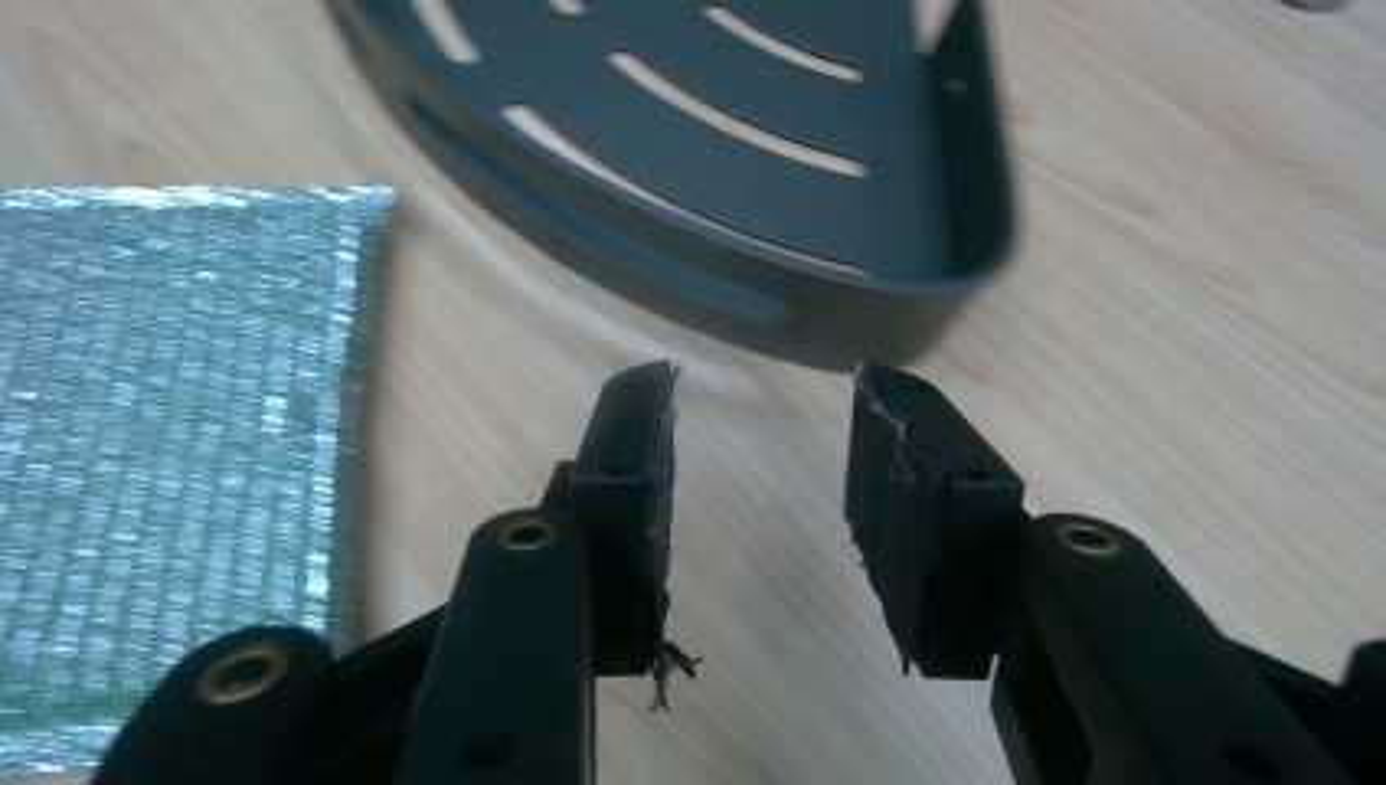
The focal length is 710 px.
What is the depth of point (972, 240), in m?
0.187
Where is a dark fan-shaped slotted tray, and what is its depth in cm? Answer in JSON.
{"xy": [733, 152], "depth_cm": 21.5}
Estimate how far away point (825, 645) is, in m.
0.161
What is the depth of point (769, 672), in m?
0.157
